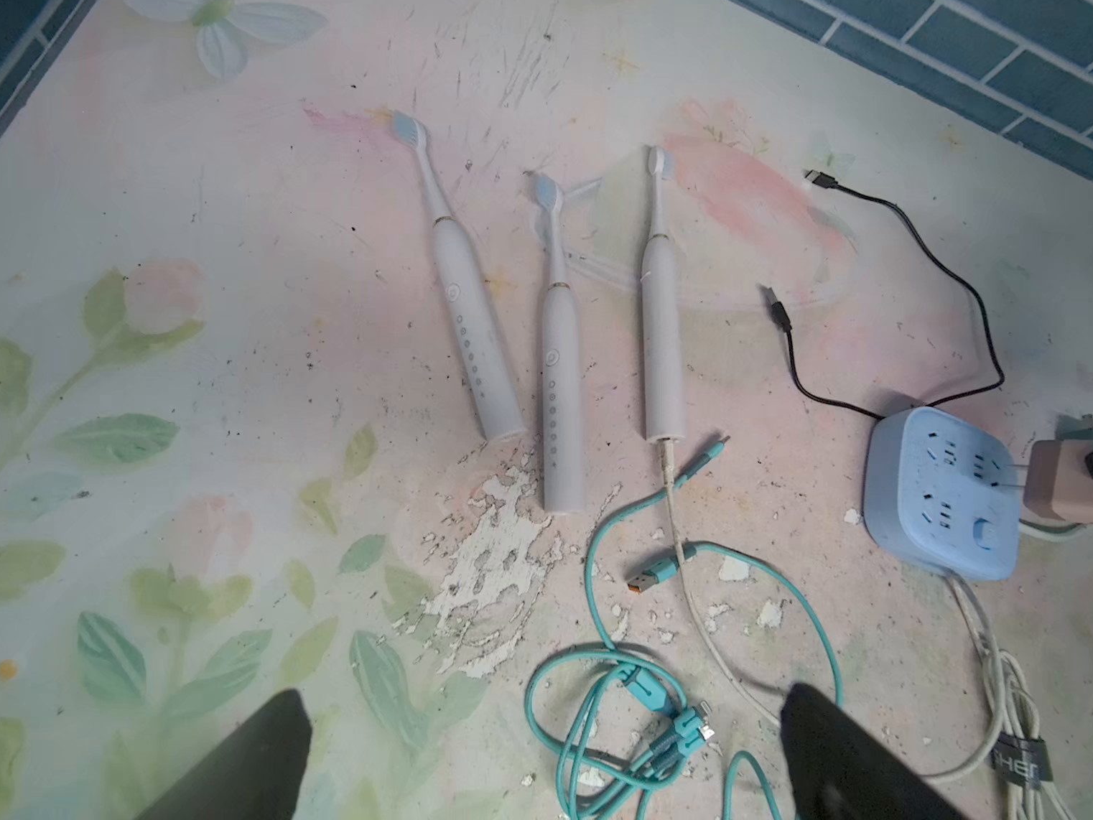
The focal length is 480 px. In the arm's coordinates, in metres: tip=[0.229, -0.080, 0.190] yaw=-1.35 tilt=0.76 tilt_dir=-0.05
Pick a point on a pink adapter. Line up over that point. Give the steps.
Pink adapter: at (1078, 492)
Where the gripper would land: (463, 605)
Error right in the image ≈ 0.316 m
Error up in the image ≈ 0.054 m
Image right, in the arm's axes = (cos(yaw), sin(yaw)) = (cos(-1.35), sin(-1.35)) = (0.219, -0.976)
Image up, in the arm's axes = (-sin(yaw), cos(yaw)) = (0.976, 0.219)
Move = error right · image right + error up · image up = 0.316 · (0.219, -0.976) + 0.054 · (0.976, 0.219) = (0.122, -0.297) m
New position = tip + move = (0.229, -0.080) + (0.122, -0.297) = (0.351, -0.377) m
Length of the move = √(0.122² + (-0.297)²) = 0.321 m
Lined up already (within 0.02 m)? 0.321 ≥ 0.02, so no
